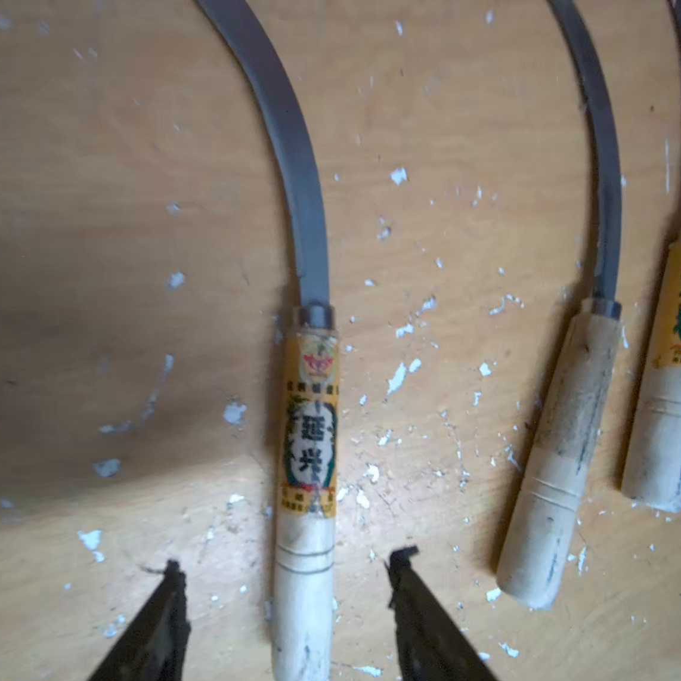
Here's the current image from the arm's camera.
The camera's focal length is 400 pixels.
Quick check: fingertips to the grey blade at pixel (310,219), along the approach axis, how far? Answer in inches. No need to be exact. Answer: 4 inches
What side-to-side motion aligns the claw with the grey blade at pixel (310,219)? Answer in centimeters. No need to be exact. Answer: Right 1 centimeter
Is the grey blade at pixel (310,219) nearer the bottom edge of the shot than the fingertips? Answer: No
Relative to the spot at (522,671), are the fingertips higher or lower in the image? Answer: Higher
